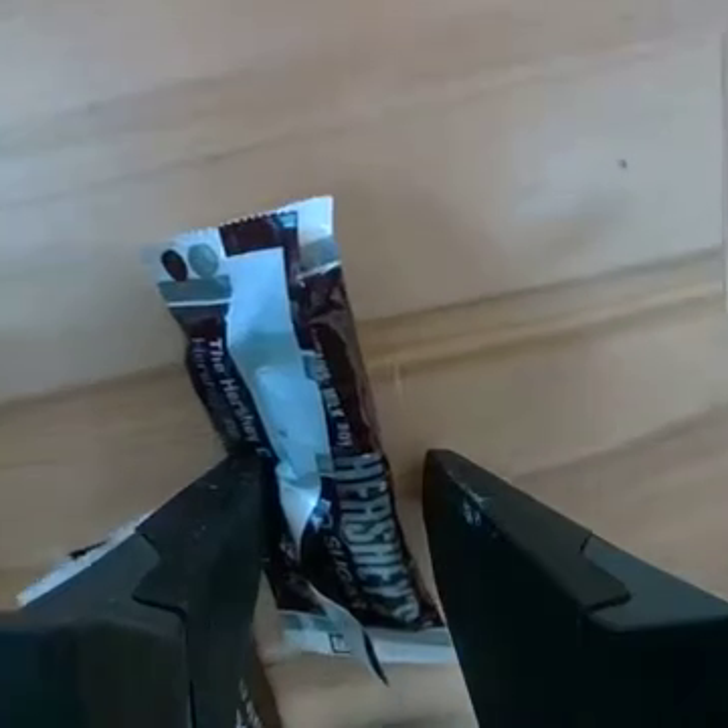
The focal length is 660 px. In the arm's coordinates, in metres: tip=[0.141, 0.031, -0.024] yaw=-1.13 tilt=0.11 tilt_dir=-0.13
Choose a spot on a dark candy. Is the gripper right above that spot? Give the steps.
Dark candy: pixel (316, 456)
Spot straight below the gripper: (350, 483)
Offset right in the picture: about -0.007 m
Offset up in the picture: about 0.010 m
Picture right, in the arm's axes = (cos(yaw), sin(yaw)) = (cos(-1.13), sin(-1.13)) = (0.427, -0.904)
Picture up, in the arm's axes = (-sin(yaw), cos(yaw)) = (0.904, 0.427)
Move = offset right * picture right + offset up * picture up = -0.007 * (0.427, -0.904) + 0.010 * (0.904, 0.427) = (0.006, 0.011) m
New position = tip + move = (0.141, 0.031) + (0.006, 0.011) = (0.147, 0.042) m
Length of the move = sqrt(0.006^2 + 0.011^2) = 0.013 m
Lined up (within 0.02 m)? 0.013 < 0.02, so yes
